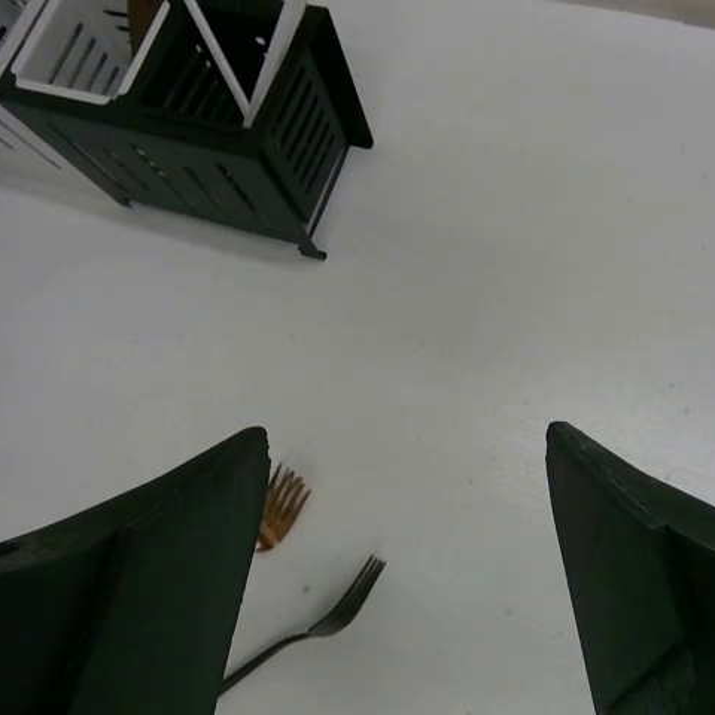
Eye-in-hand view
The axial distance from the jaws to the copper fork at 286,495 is 0.104 meters.
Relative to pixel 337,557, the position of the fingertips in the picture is higher.
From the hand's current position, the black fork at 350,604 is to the left.
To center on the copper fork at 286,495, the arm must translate left.
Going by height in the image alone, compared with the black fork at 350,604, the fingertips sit higher.
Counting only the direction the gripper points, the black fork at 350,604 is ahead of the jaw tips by 0.040 meters.
